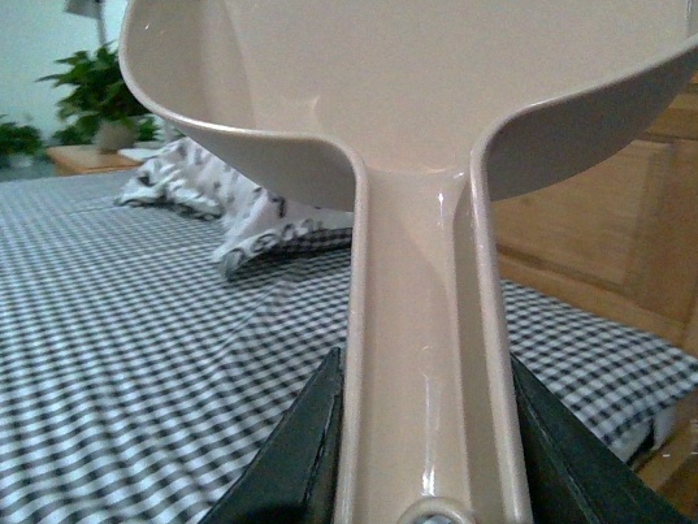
For my depth test, please say which of point 346,506 and the dustpan at pixel 438,55 is the farther object. Tell me briefly.

the dustpan at pixel 438,55

The dustpan at pixel 438,55 to point 551,401, how far? A rough figure will do. Tell me briefly.

Roughly 163 millimetres in a straight line.

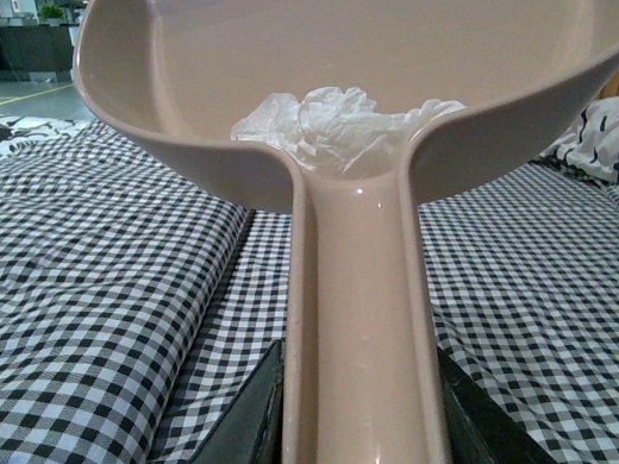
For my depth test, please say which of the pink dustpan at pixel 383,70 and the trash at pixel 330,125 is the farther object. Tell me briefly.

the pink dustpan

The trash at pixel 330,125 to point 156,394, how far? A rough figure will do. Tell me briefly.

Roughly 317 millimetres in a straight line.

